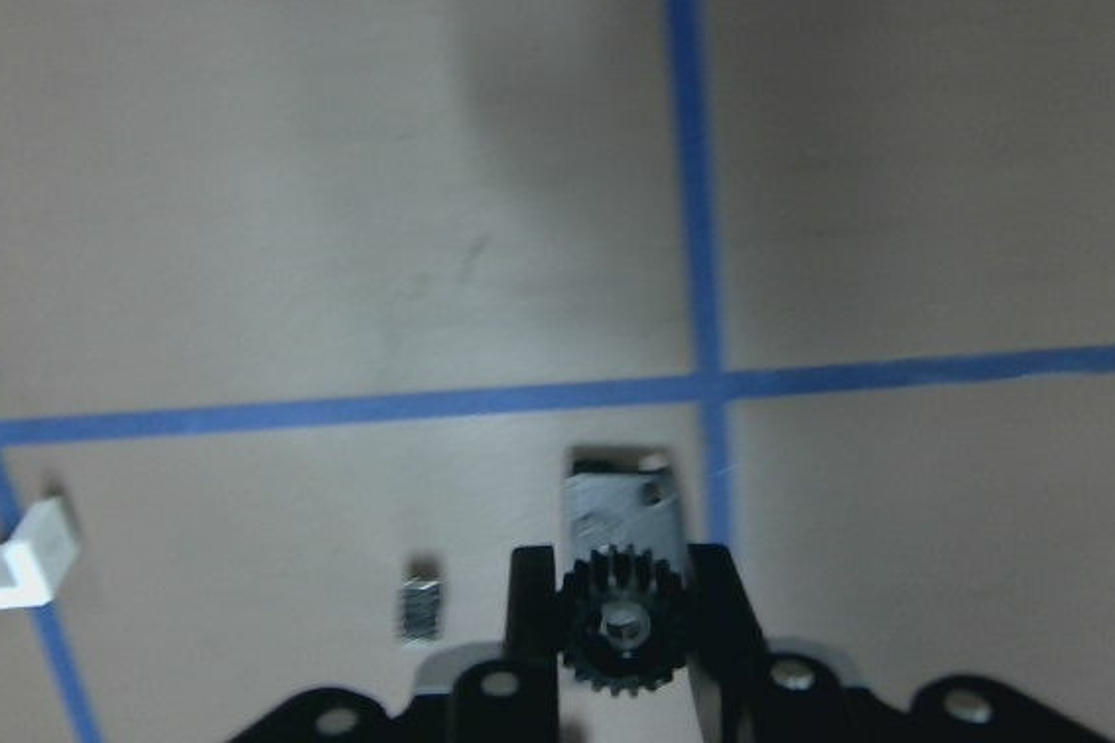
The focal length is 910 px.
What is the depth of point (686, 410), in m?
0.298
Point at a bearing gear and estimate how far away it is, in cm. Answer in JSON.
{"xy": [619, 596], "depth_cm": 14.0}
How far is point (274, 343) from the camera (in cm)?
29.1
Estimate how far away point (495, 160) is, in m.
0.271
